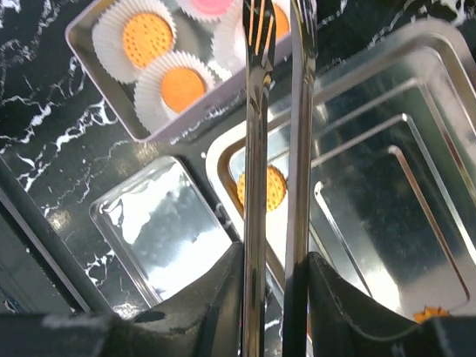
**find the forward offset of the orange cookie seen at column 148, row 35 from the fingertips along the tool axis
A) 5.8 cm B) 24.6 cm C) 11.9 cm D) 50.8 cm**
B) 24.6 cm

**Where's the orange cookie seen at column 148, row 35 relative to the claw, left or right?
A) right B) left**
B) left

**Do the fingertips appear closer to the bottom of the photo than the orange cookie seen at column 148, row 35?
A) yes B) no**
A) yes

